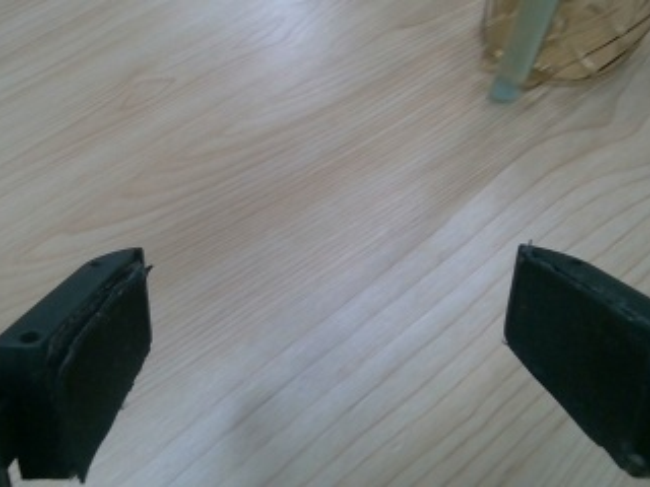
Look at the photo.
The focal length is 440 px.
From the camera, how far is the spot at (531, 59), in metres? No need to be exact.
0.19 metres.

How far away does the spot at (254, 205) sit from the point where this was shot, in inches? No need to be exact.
8 inches.

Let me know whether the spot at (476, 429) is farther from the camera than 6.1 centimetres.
Yes.

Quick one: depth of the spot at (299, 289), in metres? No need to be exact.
0.17 metres.

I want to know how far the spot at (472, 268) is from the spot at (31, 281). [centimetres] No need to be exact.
18 centimetres.

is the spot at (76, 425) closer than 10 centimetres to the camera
Yes.

